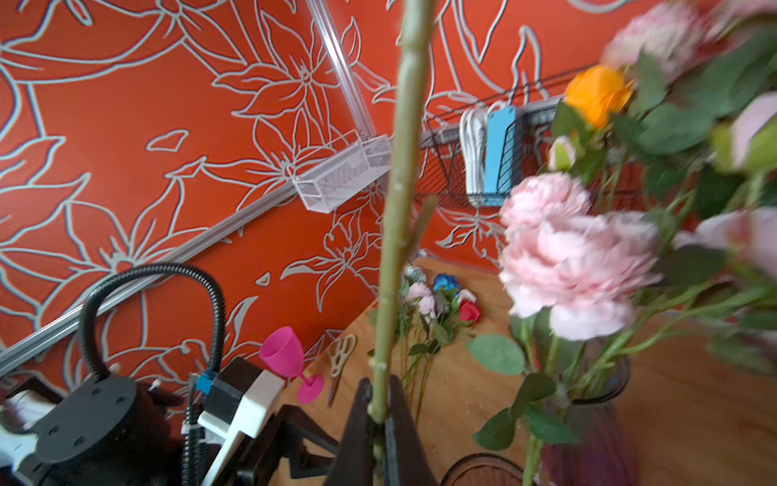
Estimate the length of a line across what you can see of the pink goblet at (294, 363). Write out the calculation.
Actual size ≈ 18.8 cm
Edges: (269, 336), (320, 392)
Size in pixels = √((320 - 269)² + (392 - 336)²) = 76 px
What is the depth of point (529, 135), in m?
0.504
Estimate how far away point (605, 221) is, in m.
0.153
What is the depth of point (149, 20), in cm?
53.8
